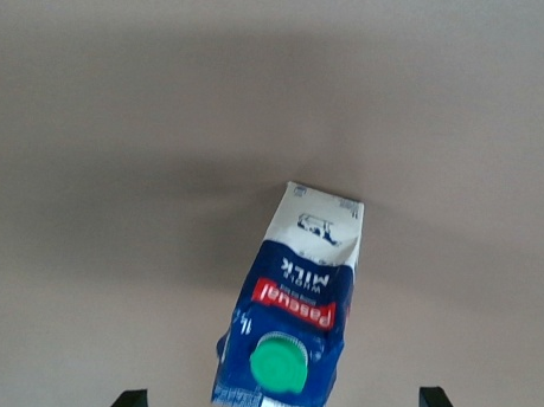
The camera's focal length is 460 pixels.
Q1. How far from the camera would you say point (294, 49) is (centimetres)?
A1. Looks like 39.0 cm.

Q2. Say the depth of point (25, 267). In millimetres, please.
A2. Close to 541 mm.

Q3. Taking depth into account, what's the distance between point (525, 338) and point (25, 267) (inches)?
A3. 22.1 in

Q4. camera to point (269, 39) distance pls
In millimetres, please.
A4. Point (269, 39) sits about 391 mm away.

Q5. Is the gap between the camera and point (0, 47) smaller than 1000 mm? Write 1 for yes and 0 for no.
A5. 1

